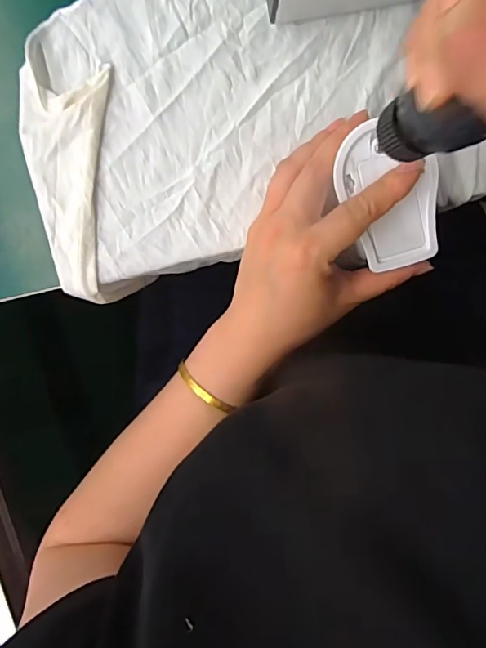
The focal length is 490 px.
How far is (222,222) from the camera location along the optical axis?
34.2 cm

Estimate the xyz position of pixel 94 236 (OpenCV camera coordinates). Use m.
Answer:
(-0.103, -0.061, 0.344)

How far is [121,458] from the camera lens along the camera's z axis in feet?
1.178

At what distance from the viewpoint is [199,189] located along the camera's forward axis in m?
0.337

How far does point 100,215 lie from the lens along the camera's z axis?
34.2cm

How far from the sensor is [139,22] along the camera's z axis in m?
0.318

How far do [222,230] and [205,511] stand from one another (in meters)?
0.189

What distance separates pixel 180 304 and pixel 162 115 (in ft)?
0.746

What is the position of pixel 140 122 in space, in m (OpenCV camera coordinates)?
(-0.070, -0.138, 0.331)

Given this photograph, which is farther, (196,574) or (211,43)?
(211,43)

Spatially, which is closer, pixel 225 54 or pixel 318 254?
pixel 318 254

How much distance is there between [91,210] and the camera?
1.117 feet

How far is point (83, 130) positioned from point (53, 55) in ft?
0.173

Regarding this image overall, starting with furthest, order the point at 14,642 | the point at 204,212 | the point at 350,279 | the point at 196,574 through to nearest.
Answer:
the point at 204,212
the point at 350,279
the point at 14,642
the point at 196,574

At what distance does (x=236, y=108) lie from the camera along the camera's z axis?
1.080ft

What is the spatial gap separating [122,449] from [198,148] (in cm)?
22.1

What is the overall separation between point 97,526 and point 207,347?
143 mm

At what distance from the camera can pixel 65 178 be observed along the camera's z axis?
33.5 centimetres

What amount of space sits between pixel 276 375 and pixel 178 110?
19.2 cm

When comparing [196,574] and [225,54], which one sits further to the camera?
[225,54]

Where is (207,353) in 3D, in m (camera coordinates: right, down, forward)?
(-0.024, 0.020, 0.333)

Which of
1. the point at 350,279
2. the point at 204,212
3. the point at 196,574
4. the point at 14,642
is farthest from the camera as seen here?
the point at 204,212

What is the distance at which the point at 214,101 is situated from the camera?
32.9 centimetres
